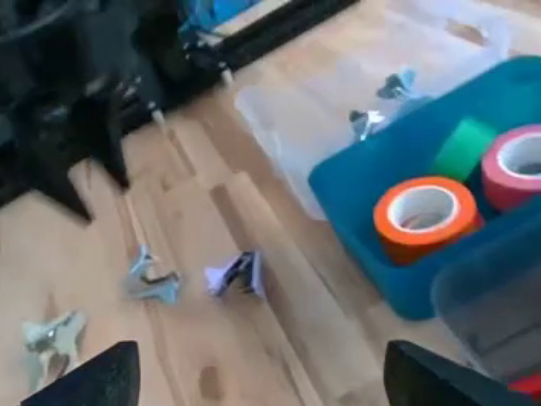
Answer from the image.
Q1. Find: distance between gripper tips and the blue bin at (x=531, y=92). [centimeters] Answer in JSON.
A1. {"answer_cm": 37}

